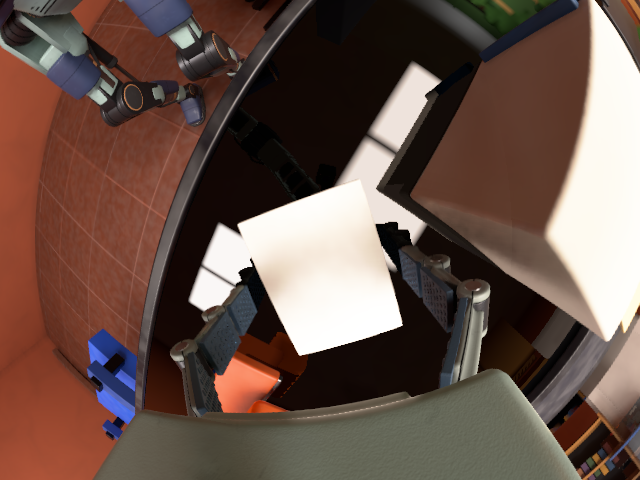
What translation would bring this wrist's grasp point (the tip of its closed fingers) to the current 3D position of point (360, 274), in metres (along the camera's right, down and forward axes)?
(0.026, -0.009, 0.005)

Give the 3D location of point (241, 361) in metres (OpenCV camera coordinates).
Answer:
(-0.064, 0.100, 0.177)

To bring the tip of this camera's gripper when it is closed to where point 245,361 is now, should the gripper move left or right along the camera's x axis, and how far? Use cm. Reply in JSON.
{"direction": "left", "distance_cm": 6.5}

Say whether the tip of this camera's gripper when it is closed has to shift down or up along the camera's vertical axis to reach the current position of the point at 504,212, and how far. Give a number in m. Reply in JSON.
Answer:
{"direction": "up", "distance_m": 0.043}

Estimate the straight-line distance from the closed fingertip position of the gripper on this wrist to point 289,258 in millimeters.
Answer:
32

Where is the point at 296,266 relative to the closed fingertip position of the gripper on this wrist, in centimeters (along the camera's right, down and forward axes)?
(-2.0, -1.5, 0.4)

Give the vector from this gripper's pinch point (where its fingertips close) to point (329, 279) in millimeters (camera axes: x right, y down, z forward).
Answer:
(4, -6, 6)

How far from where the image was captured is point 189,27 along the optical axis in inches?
11.60

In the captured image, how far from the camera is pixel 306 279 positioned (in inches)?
6.83

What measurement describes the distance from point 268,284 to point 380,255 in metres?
0.084

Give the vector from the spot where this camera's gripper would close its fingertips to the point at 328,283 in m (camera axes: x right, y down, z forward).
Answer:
(0.003, -0.003, 0.007)

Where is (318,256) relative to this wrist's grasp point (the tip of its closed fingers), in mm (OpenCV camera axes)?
(-4, -22, 2)

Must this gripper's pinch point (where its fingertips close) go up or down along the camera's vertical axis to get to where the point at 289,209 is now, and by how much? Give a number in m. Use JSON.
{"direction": "up", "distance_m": 0.054}

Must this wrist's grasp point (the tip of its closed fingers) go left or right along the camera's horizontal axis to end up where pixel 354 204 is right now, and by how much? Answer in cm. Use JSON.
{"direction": "right", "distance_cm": 2.0}

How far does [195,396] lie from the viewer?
0.070 metres

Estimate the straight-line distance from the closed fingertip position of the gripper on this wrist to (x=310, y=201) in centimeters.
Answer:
6.0

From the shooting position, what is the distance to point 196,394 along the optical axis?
0.232 feet

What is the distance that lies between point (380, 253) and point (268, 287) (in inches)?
3.34

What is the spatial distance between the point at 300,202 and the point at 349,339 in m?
0.114

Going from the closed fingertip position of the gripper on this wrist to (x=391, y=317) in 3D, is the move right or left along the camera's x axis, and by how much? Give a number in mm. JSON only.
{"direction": "right", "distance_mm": 53}
